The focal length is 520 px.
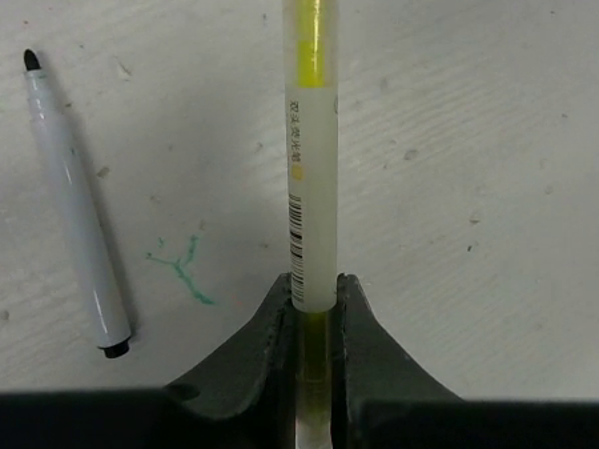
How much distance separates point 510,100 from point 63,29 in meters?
0.14

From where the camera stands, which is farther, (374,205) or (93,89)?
(374,205)

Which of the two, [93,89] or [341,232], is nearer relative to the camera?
[93,89]

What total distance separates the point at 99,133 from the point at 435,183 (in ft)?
0.35

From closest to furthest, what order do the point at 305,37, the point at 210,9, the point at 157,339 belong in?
1. the point at 305,37
2. the point at 210,9
3. the point at 157,339

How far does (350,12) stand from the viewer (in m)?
0.15

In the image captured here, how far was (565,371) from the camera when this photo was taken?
0.21 m

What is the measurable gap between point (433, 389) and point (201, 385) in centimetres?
3.4

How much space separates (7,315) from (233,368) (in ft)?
0.34

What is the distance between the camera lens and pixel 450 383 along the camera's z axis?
199 mm

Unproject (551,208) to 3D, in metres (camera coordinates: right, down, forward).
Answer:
(0.096, -0.006, 0.188)

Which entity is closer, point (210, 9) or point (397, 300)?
point (210, 9)

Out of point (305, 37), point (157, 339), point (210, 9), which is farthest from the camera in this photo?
point (157, 339)

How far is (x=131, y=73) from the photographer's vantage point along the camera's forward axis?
0.487ft

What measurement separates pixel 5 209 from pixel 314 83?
10.2 centimetres

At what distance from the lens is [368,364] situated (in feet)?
0.28

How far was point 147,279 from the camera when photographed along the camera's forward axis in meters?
0.17

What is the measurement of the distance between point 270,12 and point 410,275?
9.9 centimetres

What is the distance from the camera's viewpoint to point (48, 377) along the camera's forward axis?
0.548 feet

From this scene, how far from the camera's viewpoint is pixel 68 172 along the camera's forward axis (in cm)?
14.8

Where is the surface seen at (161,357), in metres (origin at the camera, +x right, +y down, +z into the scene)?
(-0.043, 0.042, 0.172)

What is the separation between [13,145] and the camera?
0.15 m

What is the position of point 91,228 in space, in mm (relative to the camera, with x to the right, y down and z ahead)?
(-59, 1, 154)
